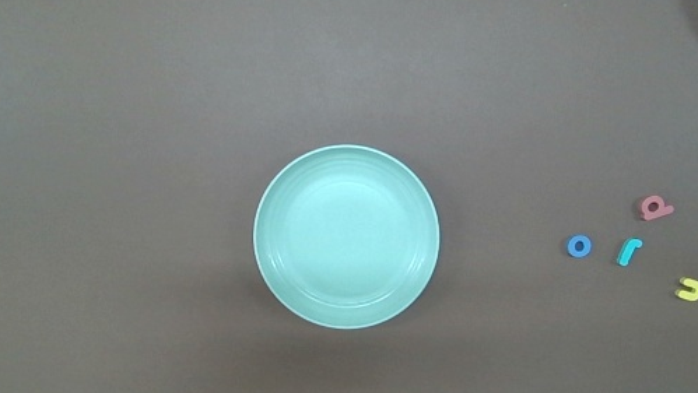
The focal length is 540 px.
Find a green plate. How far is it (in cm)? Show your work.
Pixel: (346, 224)
Endpoints: (253, 237), (438, 237)
Size in the image = 438 - 253 = 185 px
Real size ~ 19.6 cm
Depth = focal length * real size / size in the image = 540 * 19.6 / 185 = 57.2 cm
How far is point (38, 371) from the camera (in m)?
0.64
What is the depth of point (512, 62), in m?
0.57
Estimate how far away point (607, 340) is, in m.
0.61
